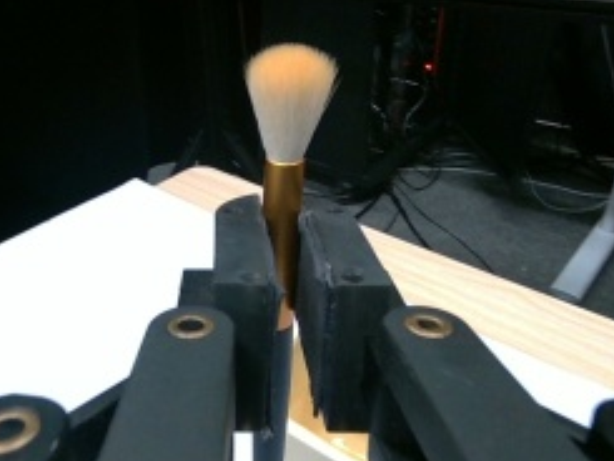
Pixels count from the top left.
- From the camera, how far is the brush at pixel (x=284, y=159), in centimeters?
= 9
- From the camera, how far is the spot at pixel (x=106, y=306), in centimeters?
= 44
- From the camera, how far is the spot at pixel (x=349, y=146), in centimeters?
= 175
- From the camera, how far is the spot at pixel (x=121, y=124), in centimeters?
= 154
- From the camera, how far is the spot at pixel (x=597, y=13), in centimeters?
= 91
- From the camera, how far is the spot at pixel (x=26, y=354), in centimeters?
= 40
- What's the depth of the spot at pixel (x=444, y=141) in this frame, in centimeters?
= 215
